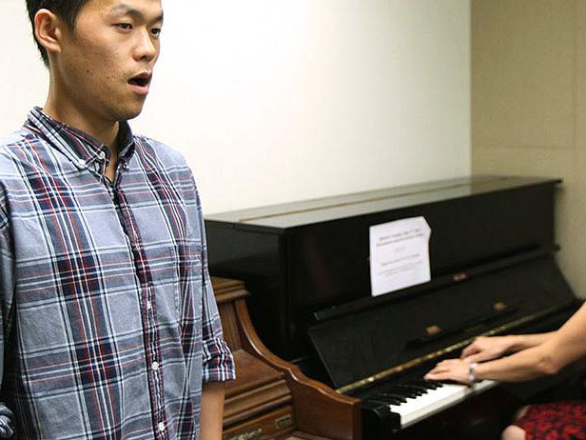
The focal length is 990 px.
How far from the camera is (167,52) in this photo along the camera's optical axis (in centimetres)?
308

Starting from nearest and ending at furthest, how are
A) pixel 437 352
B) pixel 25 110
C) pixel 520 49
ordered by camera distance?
pixel 25 110 → pixel 437 352 → pixel 520 49

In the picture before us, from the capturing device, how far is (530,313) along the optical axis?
12.4 ft

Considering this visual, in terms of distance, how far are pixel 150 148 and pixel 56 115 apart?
0.18m

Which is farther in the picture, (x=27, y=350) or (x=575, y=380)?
(x=575, y=380)

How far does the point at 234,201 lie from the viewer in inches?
133

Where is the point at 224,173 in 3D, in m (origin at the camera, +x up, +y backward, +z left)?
(0.15, -3.32, 0.23)

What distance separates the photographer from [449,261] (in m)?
3.59

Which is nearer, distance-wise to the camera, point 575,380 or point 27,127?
point 27,127

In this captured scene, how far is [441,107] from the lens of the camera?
4.28 m

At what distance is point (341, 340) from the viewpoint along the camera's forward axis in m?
3.09

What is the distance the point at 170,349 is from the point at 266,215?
176cm

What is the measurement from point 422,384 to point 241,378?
67cm

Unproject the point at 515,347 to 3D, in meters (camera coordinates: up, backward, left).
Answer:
(-0.41, -3.18, -0.71)

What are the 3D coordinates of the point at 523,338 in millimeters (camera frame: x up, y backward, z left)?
(-379, -3174, -739)

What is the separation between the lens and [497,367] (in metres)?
3.06

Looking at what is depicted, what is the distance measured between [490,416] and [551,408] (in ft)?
0.89

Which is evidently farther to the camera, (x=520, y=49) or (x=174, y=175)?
(x=520, y=49)

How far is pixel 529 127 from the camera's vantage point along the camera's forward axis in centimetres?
427

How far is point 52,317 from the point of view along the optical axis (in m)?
1.32

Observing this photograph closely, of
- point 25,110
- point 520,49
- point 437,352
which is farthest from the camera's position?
point 520,49

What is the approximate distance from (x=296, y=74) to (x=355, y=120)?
0.38 m

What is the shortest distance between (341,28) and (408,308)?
1.10 metres
